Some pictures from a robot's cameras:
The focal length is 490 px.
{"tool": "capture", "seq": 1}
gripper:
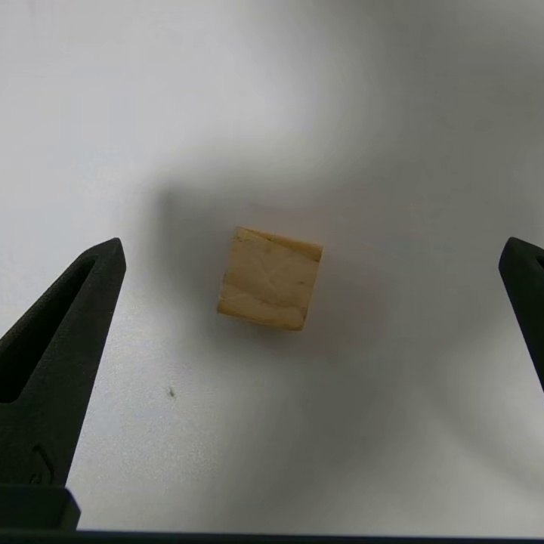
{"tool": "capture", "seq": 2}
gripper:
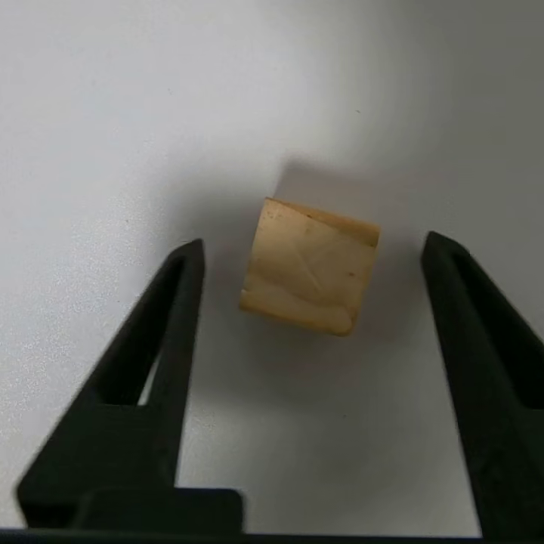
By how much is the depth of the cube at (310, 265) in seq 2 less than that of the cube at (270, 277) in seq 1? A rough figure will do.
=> 3 centimeters
